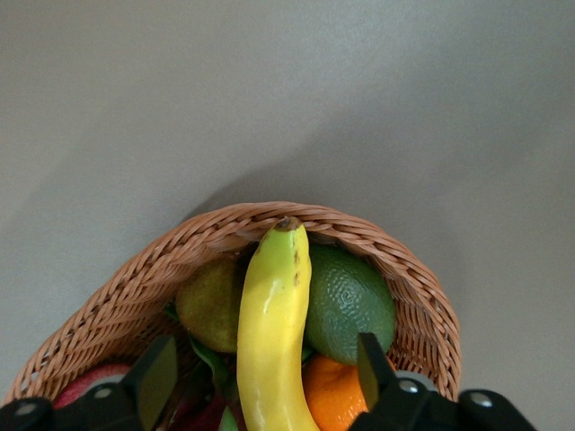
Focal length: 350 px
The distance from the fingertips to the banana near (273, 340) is 32 mm.
